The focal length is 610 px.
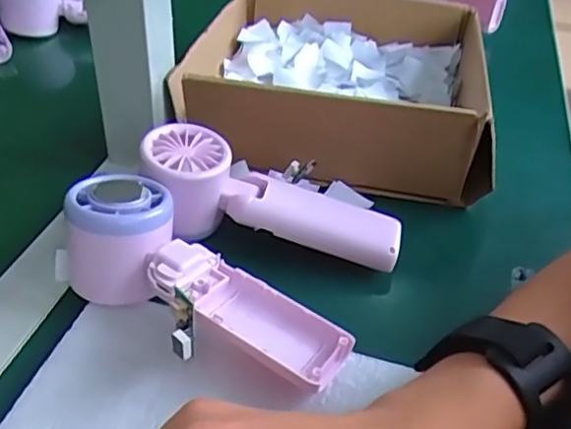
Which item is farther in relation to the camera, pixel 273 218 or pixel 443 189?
pixel 443 189

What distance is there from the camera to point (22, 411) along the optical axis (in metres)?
0.28

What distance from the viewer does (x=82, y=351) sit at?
12.08 inches

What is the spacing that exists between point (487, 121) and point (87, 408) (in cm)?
28.8

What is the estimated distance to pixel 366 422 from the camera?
21.6 centimetres

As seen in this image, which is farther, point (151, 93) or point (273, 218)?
point (151, 93)

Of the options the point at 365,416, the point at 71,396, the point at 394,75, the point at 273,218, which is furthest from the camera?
the point at 394,75

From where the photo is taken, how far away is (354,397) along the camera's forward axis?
0.969ft

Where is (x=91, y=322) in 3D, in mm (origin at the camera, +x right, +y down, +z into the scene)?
(-102, 56, 321)

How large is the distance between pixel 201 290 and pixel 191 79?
149 mm

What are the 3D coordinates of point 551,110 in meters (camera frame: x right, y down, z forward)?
(0.245, -0.096, 0.563)

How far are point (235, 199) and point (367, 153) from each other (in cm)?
10.2

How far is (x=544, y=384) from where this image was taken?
0.778 ft

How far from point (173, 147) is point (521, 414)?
0.24 m

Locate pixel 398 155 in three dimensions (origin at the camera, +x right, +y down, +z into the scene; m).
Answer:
(0.075, -0.039, 0.409)

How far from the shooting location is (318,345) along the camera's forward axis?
12.17 inches

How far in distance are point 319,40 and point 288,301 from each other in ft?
1.00

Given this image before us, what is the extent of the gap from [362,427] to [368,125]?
0.747ft

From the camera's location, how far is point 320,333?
1.024 feet

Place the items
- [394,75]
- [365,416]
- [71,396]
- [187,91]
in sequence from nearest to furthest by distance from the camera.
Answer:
[365,416]
[71,396]
[187,91]
[394,75]

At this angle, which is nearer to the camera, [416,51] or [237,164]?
[237,164]

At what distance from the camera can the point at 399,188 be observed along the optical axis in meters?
0.43

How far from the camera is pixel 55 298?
0.34 meters
